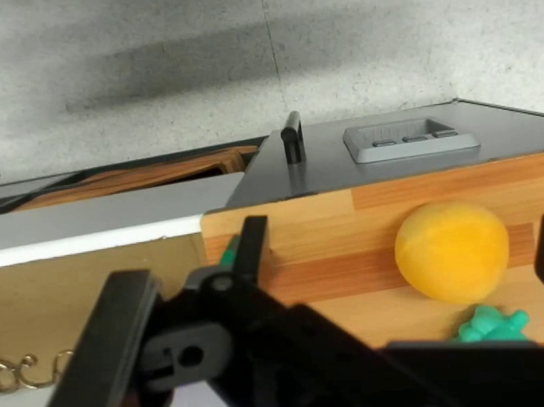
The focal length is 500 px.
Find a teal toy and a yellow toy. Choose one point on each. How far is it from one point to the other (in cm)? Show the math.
Teal toy: at (491, 323), depth ≈ 32.5 cm
Yellow toy: at (452, 251), depth ≈ 30.4 cm
Gap across the image ≈ 5.8 cm
Depth gap = 32.5 - 30.4 = 2.1 cm
Total distance = √(gap across the image² + depth gap²) = √(5.8² + 2.1²) = 6.2 cm
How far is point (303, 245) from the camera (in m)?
0.347
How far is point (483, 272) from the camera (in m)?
0.307
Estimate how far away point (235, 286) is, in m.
0.113
